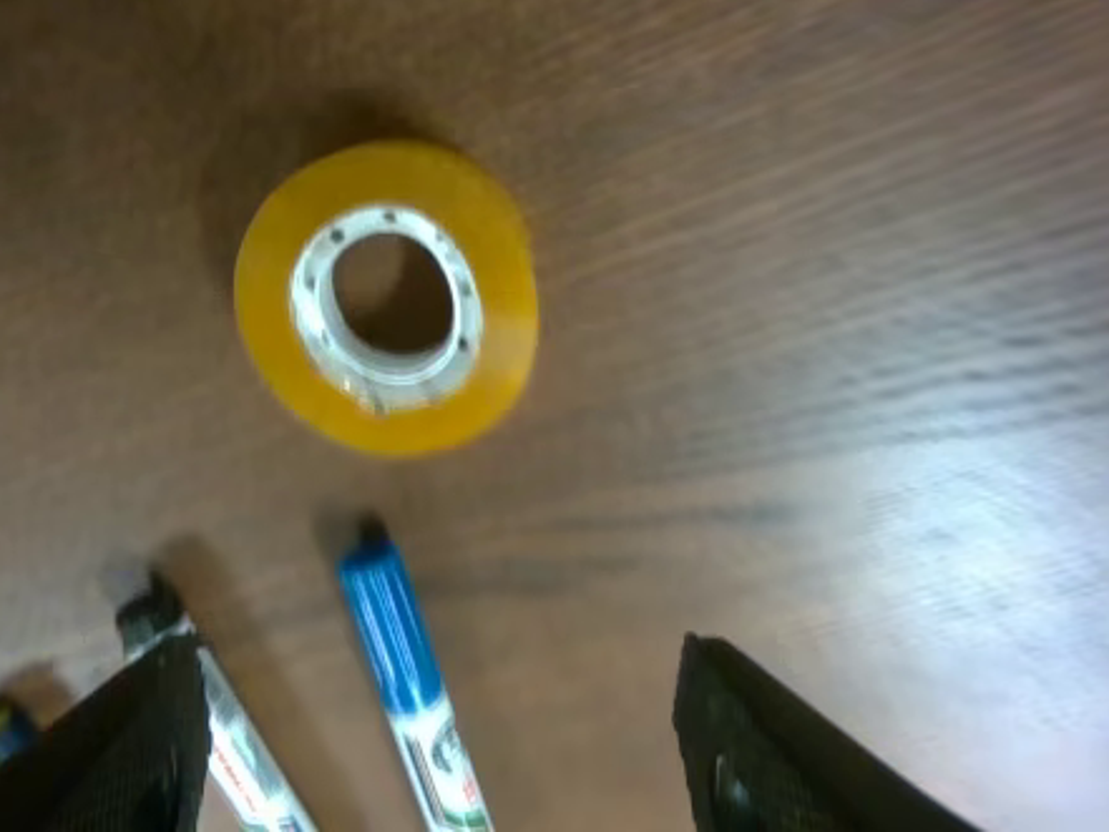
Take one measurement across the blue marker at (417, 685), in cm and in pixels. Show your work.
Actual size ≈ 1.4 cm
Edge pixels: (380, 698), (442, 677)
Apparent size = √((442 − 380)² + (698 − 677)²) = 65 px
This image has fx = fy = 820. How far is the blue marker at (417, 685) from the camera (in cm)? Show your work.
Distance = focal length × actual size ÷ apparent size = 820 × 1.4 ÷ 65 = 17.7 cm
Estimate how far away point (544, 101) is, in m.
0.15
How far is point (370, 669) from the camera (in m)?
0.20
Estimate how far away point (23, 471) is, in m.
0.18
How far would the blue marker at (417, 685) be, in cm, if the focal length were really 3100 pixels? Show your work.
Distance = focal length × actual size ÷ apparent size = 3100 × 1.4 ÷ 65 = 66.8 cm
